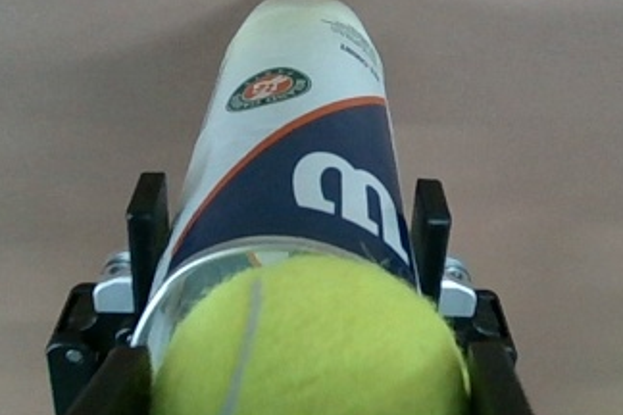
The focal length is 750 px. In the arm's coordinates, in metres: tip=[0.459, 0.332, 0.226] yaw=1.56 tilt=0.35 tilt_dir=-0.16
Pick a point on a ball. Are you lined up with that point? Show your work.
Ball: pixel (314, 406)
Where the gripper would land: (354, 22)
Offset right in the picture ≈ 0.005 m (as if seen from straight overhead; perspective puts the point's pixel left of the landing spot)
Offset up in the picture ≈ 0.024 m (as if seen from straight overhead; perspective puts the point's pixel below the landing spot)
Picture right, in the arm's axes = (cos(yaw), sin(yaw)) = (cos(1.56), sin(1.56)) = (0.011, 1.000)
Picture up, in the arm's axes = (-sin(yaw), cos(yaw)) = (-1.000, 0.011)
Move = offset right * picture right + offset up * picture up = 0.005 * (0.011, 1.000) + 0.024 * (-1.000, 0.011) = (-0.024, 0.005) m
Goal = tip + move = (0.459, 0.332) + (-0.024, 0.005) = (0.435, 0.337) m
Length of the move = sqrt((-0.024)^2 + 0.005^2) = 0.025 m
Lined up (within 0.02 m)? 0.025 >= 0.02, so no
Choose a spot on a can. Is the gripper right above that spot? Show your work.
Can: pixel (297, 135)
Where the gripper would land: (354, 22)
Offset right in the picture ≈ -0.008 m
Offset up in the picture ≈ 0.026 m (as if seen from straight overhead; perspective puts the point's pixel below the landing spot)
Picture right, in the arm's axes = (cos(yaw), sin(yaw)) = (cos(1.56), sin(1.56)) = (0.011, 1.000)
Picture up, in the arm's axes = (-sin(yaw), cos(yaw)) = (-1.000, 0.011)
Move = offset right * picture right + offset up * picture up = -0.008 * (0.011, 1.000) + 0.026 * (-1.000, 0.011) = (-0.026, -0.008) m
Goal = tip + move = (0.459, 0.332) + (-0.026, -0.008) = (0.433, 0.324) m
Length of the move = sqrt((-0.026)^2 + (-0.008)^2) = 0.027 m
Lined up (within 0.02 m)? 0.027 >= 0.02, so no
